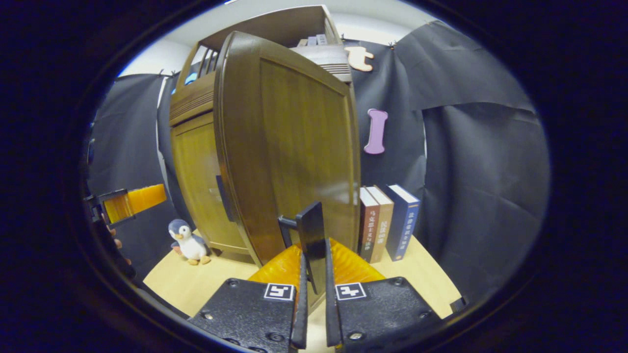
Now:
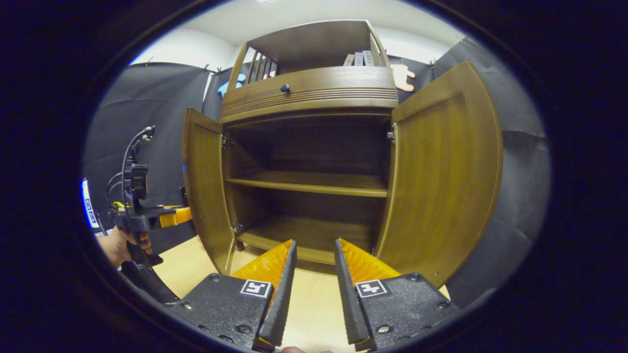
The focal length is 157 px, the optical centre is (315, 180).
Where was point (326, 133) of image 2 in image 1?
hidden
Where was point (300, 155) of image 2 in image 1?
hidden
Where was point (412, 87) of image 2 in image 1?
[370, 67]
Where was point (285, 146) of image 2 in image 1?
hidden
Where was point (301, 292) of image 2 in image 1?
hidden
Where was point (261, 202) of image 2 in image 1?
hidden
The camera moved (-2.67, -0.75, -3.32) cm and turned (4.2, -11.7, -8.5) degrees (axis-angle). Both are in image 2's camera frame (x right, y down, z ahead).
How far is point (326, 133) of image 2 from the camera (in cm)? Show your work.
Match in image 1: hidden, so can't triangulate
Depth ≈ 63.8 cm
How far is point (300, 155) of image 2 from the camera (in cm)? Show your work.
Match in image 1: hidden, so can't triangulate
Depth ≈ 68.5 cm
